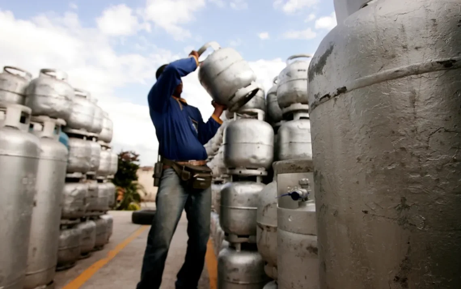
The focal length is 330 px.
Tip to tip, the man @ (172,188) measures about 5.0 ft.
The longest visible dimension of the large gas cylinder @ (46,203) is 4.0 ft.
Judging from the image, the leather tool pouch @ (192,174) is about 1.1 ft long.
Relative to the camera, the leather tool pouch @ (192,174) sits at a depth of 7.1 ft.
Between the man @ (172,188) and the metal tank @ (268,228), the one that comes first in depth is the metal tank.
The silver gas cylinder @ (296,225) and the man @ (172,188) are 3.1 ft apart.
